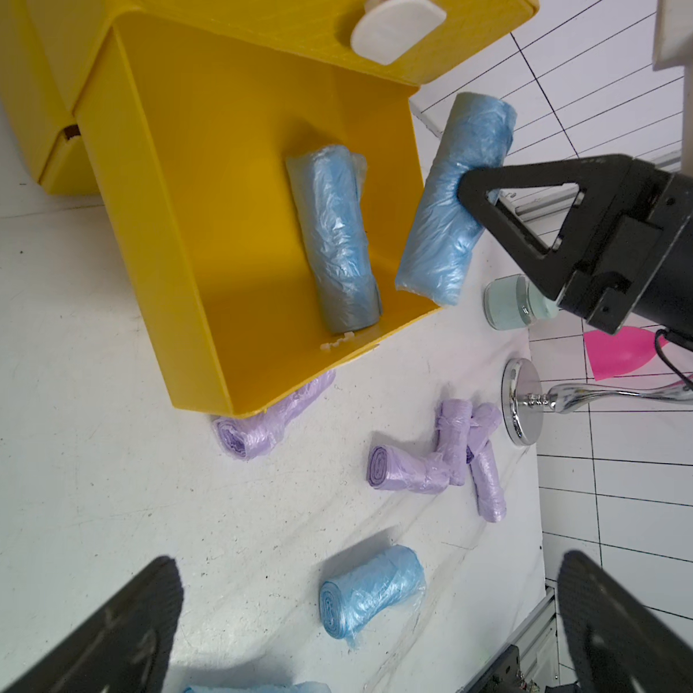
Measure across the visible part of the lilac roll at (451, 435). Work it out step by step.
True span ≈ 8.9 cm
Edges: (448, 476), (455, 399)
Span in pixels = √((455 − 448)² + (476 − 399)²) = 77 px
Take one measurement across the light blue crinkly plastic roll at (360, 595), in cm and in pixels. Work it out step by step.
True span ≈ 10.6 cm
Edges: (323, 625), (415, 553)
Span in pixels = √((415 − 323)² + (625 − 553)²) = 117 px
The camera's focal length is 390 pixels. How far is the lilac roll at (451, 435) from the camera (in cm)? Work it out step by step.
Distance = focal length × true span ÷ span in pixels = 390 × 8.9 ÷ 77 = 45.1 cm
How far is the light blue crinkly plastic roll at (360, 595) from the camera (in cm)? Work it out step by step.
Distance = focal length × true span ÷ span in pixels = 390 × 10.6 ÷ 117 = 35.3 cm
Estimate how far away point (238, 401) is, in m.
0.17
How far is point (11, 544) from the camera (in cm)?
19.6
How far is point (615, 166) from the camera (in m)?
0.17
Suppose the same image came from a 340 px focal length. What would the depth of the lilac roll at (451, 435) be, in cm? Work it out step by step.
Distance = focal length × true span ÷ span in pixels = 340 × 8.9 ÷ 77 = 39.3 cm
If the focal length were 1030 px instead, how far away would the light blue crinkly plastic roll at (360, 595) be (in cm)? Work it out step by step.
Distance = focal length × true span ÷ span in pixels = 1030 × 10.6 ÷ 117 = 93.3 cm
